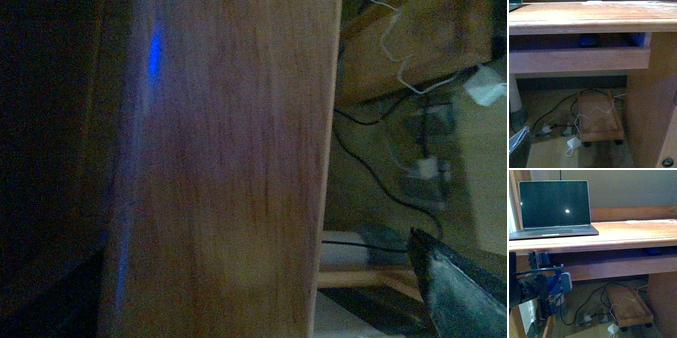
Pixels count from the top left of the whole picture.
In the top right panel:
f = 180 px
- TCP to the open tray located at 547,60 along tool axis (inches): 12
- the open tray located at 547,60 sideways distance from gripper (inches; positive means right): -4
